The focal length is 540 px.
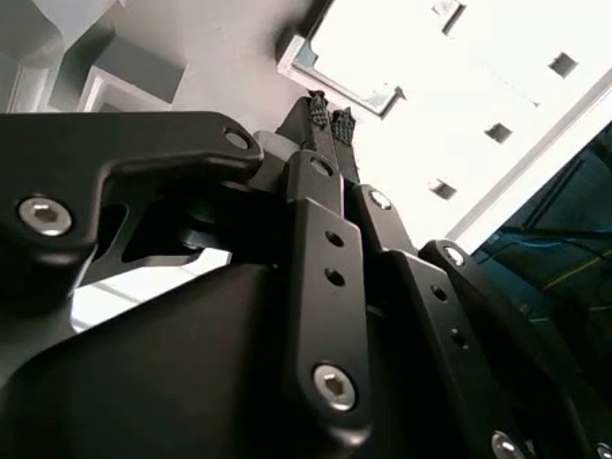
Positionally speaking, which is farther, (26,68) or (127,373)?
(26,68)

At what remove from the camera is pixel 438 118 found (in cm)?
27.4

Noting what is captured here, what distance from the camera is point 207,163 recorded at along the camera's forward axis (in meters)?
0.11

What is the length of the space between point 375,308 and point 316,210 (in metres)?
0.02

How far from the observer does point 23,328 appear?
7.1cm

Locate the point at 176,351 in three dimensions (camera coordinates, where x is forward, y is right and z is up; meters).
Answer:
(0.073, -0.018, -0.017)

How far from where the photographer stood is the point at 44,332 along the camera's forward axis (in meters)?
0.07

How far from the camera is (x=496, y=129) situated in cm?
28.0

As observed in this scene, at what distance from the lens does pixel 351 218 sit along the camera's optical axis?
0.13 meters

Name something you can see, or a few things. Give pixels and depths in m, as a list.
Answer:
- bright cpu [382, 34]: 0.231 m

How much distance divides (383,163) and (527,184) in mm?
77

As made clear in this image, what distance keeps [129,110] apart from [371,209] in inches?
6.63

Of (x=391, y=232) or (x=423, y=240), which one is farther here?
(x=423, y=240)

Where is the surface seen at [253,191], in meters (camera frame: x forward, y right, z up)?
(0.118, -0.011, 0.008)

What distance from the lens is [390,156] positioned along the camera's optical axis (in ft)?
0.93

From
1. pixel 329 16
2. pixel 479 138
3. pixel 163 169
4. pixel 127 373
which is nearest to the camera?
pixel 127 373

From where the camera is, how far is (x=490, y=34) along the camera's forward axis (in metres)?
0.25

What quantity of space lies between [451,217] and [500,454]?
238mm
